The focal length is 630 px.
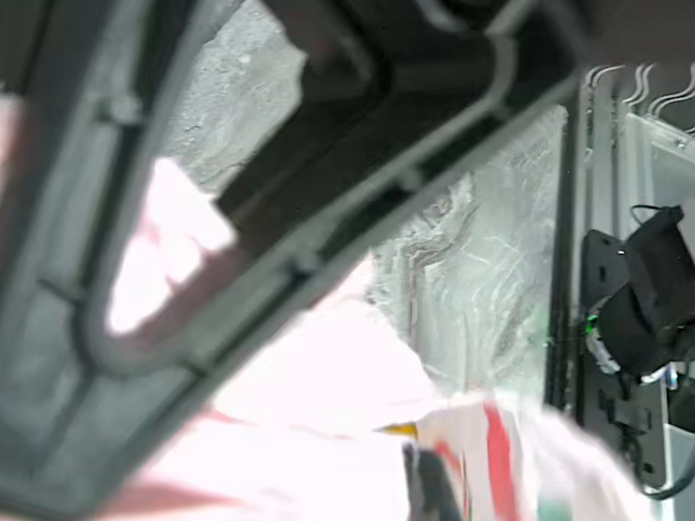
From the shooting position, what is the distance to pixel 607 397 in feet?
1.649

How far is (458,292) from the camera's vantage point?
52.6cm

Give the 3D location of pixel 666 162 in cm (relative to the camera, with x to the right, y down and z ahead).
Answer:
(36.1, -10.3, 67.1)

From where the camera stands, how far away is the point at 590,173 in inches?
24.81

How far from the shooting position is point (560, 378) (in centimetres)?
51.4

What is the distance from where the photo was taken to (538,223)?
58.2cm

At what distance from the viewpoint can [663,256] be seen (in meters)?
0.422

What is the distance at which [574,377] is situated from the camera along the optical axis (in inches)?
20.29

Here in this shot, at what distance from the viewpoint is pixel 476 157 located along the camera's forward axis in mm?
76

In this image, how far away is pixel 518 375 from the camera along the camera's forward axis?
1.657 ft
